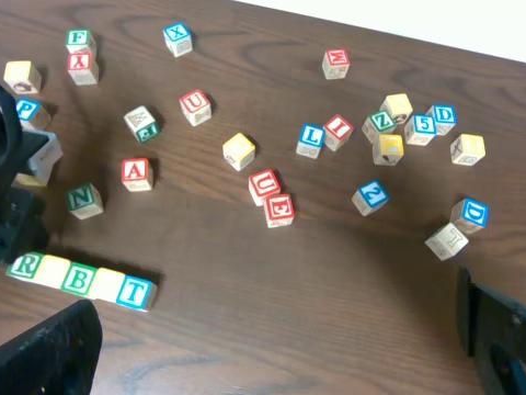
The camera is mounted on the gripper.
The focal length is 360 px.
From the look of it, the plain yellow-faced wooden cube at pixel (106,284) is 15 inches from the camera.
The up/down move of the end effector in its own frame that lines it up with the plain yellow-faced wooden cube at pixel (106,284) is 7 inches down.
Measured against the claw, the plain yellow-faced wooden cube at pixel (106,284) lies left.
